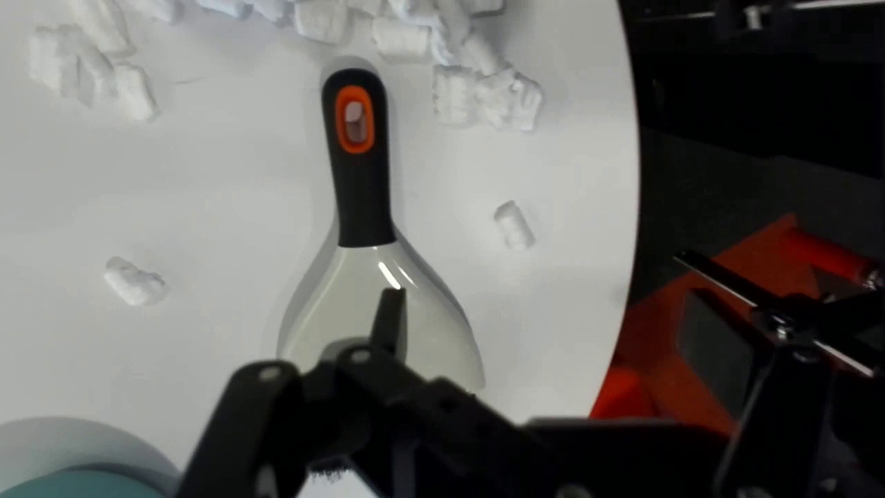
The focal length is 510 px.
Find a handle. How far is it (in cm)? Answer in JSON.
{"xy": [355, 87], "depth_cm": 28.3}
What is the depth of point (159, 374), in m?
0.353
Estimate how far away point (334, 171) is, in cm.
30.3
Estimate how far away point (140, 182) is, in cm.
30.3
